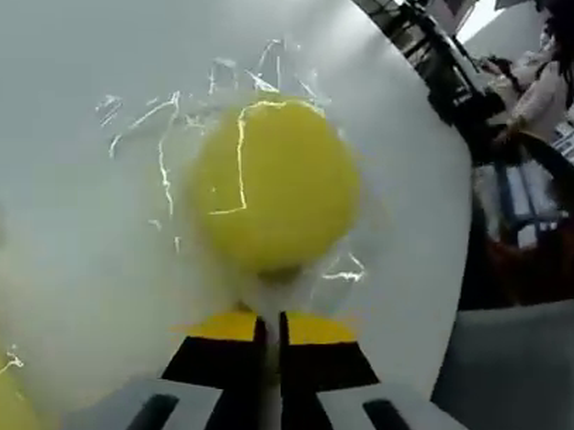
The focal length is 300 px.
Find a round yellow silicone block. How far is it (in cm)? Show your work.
Position in the image: (275, 185)
Opposite edges: (225, 120), (322, 256)
Apparent size = √((322 - 225)² + (256 - 120)²) = 167 px
Real size ≈ 7.1 cm
Distance = focal length × real size / apparent size = 300 × 7.1 / 167 = 12.8 cm
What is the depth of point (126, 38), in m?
0.162
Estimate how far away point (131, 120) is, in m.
0.139
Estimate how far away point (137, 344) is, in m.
0.092
